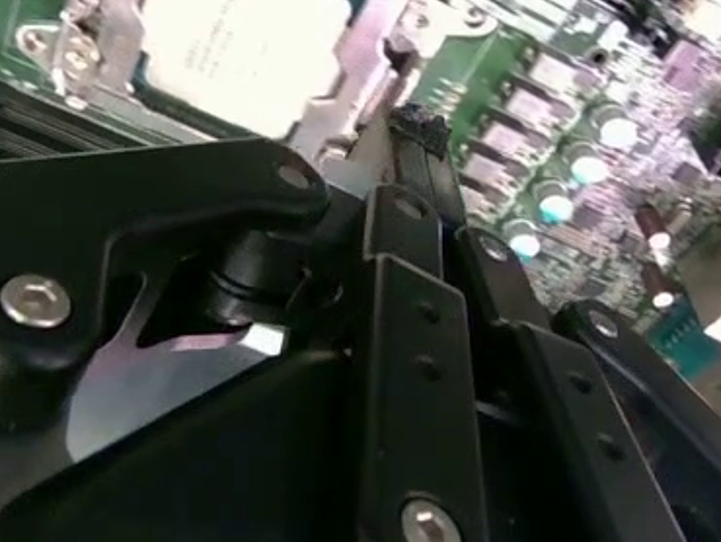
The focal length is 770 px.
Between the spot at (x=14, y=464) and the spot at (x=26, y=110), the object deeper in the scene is the spot at (x=26, y=110).
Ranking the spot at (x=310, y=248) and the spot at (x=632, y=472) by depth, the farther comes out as the spot at (x=310, y=248).
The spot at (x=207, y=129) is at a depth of 197 mm.
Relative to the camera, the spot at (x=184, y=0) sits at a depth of 171 mm.
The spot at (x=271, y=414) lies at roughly 79 mm from the camera.
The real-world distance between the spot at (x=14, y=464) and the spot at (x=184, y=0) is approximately 129 mm.
